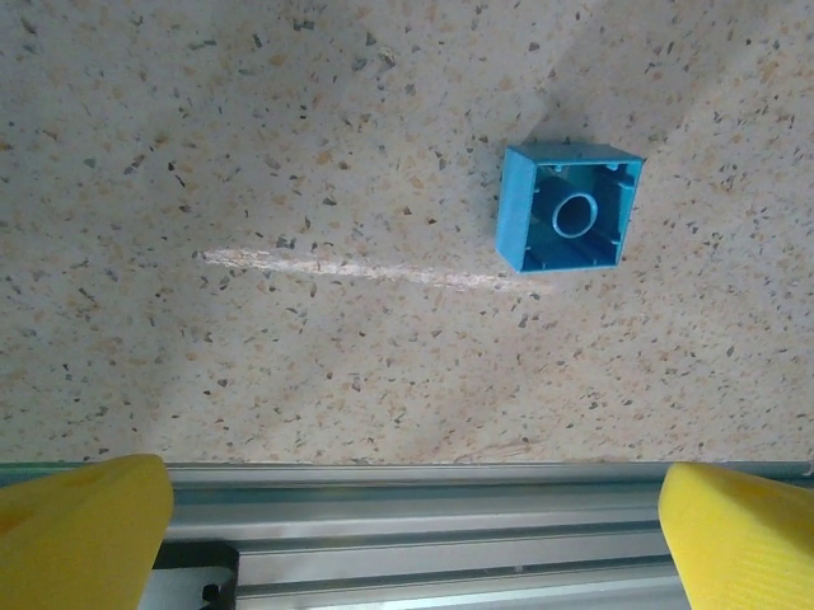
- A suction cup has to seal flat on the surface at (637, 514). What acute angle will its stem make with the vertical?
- Around 0 degrees
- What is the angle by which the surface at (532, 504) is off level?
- Around 30 degrees
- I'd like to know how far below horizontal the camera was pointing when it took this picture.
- Around 59 degrees
